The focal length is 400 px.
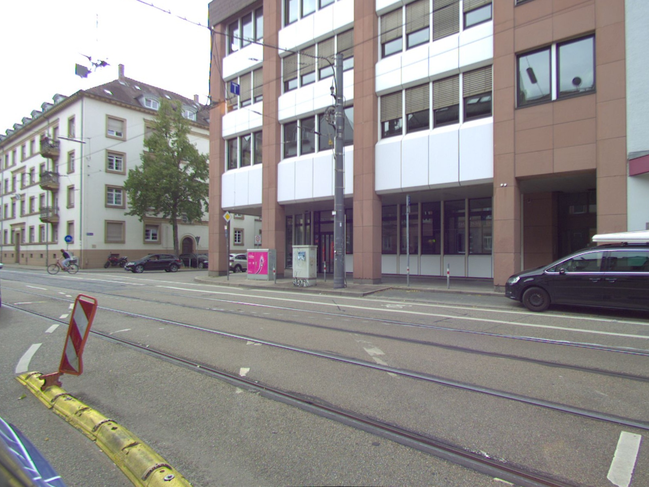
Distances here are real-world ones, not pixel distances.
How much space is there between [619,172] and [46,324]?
48.7 feet

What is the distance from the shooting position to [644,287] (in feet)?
29.1

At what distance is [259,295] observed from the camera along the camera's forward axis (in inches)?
584

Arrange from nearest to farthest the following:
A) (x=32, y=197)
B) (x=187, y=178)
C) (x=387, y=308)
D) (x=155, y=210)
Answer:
(x=387, y=308) < (x=155, y=210) < (x=187, y=178) < (x=32, y=197)

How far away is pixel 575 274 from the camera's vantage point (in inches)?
386

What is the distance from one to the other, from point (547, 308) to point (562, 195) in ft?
27.4

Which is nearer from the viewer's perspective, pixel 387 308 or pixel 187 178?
pixel 387 308

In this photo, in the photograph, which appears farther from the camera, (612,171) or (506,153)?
(506,153)

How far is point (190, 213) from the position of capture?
1391 inches

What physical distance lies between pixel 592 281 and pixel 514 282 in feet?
6.22

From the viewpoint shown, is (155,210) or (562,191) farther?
(155,210)

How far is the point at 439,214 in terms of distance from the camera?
19.2 metres

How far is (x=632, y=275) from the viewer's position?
9.09 m

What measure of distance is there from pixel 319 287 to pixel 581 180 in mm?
10197

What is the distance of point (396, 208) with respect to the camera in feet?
78.6

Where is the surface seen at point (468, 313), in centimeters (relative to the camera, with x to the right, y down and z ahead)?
(370, 173, 1021)

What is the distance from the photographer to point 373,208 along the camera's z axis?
55.1 ft

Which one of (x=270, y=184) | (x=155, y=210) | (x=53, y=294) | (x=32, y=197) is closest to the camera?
(x=53, y=294)

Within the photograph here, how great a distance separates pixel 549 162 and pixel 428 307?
5897 millimetres

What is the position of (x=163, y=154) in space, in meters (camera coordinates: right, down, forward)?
(-14.16, -7.65, 36.32)

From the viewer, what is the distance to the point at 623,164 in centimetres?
1116

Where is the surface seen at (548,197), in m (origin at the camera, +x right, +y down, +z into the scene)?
(9.05, -1.78, 15.96)

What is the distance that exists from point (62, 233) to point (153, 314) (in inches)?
1450
